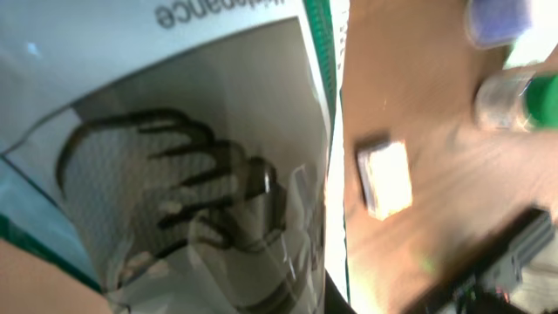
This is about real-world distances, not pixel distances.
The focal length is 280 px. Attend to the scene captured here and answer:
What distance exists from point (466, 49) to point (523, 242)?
310 mm

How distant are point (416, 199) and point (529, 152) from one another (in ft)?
0.75

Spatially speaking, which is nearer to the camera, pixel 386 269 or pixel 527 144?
pixel 386 269

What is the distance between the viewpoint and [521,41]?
14.98 inches

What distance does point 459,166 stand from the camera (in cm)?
38.9

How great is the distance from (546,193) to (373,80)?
0.39 metres

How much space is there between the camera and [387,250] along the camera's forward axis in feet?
1.20

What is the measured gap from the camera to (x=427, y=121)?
0.36 metres

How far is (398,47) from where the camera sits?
0.33 metres

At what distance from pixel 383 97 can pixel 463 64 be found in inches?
5.24

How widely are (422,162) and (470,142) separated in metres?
0.09

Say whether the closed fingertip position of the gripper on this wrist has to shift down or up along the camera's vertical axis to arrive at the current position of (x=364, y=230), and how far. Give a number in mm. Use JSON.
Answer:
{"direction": "down", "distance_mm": 56}

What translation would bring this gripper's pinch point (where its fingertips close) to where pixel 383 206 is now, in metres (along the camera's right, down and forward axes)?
(0.118, 0.022, 0.229)

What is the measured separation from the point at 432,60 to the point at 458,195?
0.19 metres

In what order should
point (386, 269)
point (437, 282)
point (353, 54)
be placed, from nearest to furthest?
point (353, 54) → point (386, 269) → point (437, 282)

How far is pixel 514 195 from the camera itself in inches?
17.27

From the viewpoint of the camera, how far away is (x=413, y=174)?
14.27 inches

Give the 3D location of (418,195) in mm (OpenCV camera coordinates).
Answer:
(181, 50, 371)

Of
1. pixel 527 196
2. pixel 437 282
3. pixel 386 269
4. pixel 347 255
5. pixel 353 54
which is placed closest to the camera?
pixel 353 54

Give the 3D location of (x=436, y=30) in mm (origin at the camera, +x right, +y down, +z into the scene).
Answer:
(190, -155, 344)

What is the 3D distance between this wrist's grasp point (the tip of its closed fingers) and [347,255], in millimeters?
275

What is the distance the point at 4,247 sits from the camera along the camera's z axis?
0.747ft

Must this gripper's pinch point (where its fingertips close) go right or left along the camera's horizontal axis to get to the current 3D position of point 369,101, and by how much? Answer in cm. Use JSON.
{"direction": "right", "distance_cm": 10.2}

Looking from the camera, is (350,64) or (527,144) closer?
(350,64)

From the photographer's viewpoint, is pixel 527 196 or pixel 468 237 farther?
pixel 527 196

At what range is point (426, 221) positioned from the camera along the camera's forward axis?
382 millimetres

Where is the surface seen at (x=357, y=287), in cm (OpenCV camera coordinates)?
(9.7, 16.5, 35.8)
